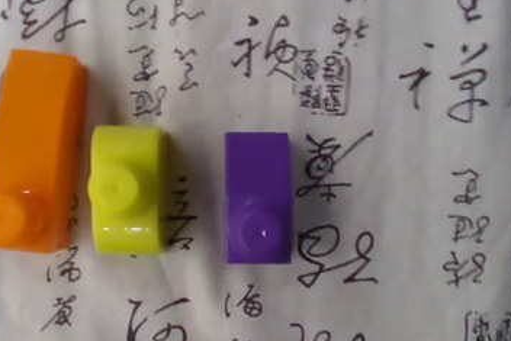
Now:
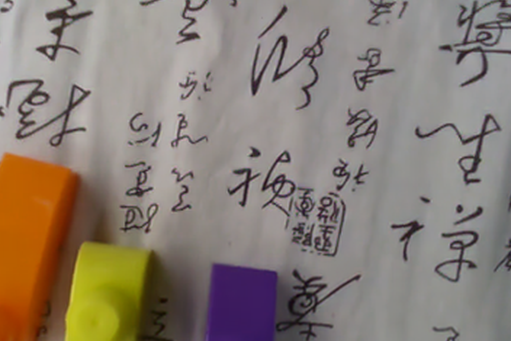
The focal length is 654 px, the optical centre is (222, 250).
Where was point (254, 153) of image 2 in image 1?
[252, 21]
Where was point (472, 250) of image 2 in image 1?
[482, 88]
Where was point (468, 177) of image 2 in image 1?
[469, 15]
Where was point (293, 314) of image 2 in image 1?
[311, 178]
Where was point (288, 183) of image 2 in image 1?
[289, 47]
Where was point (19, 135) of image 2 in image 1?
[24, 35]
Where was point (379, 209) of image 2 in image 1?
[384, 61]
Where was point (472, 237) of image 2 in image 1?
[480, 74]
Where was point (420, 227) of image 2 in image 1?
[427, 73]
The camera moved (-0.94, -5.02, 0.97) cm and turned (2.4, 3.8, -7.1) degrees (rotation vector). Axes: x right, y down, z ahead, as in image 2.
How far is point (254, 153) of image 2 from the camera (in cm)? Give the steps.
In image 1: (252, 21)
Lens distortion: small
With the camera's turn undone = (252, 21) rotated by (-2.4, -3.8, 7.1) degrees = (235, 54)
Disparity in y = 54 − 153 = -99 px
Pixels from centre = 54 − 250 = -196 px
Depth = (focal length × move down − pixels from centre × move ahead) ÷ disparity = (654 × (-5.02) − (-196) × 0.97) ÷ (-99) = (-3283.08 − (-190.12)) ÷ (-99) = -3092.96 ÷ (-99) = 31.2 cm
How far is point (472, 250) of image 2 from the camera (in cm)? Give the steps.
In image 1: (482, 88)
Lens distortion: small
With the camera's turn undone = (482, 88) rotated by (-2.4, -3.8, 7.1) degrees = (447, 150)
Disparity in y = 150 − 250 = -100 px
Pixels from centre = 150 − 250 = -100 px
Depth = (focal length × move down − pixels from centre × move ahead) ÷ disparity = (654 × (-5.02) − (-100) × 0.97) ÷ (-100) = (-3283.08 − (-97)) ÷ (-100) = -3186.08 ÷ (-100) = 31.9 cm
